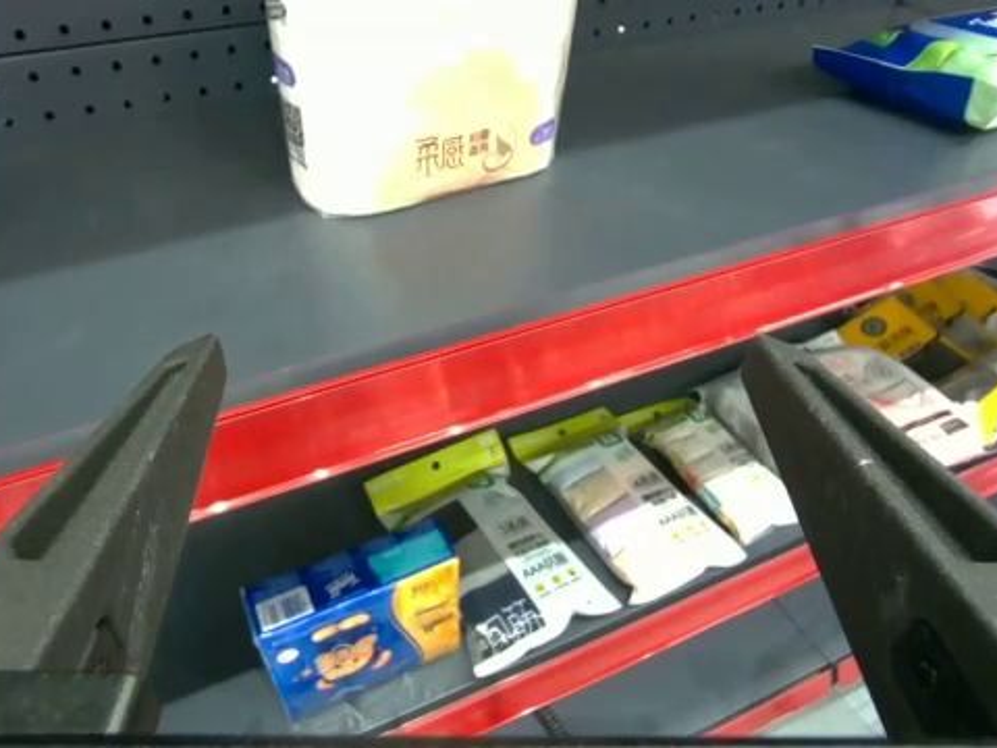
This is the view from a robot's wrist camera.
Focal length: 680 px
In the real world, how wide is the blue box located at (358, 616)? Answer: That'd be about 0.158 metres.
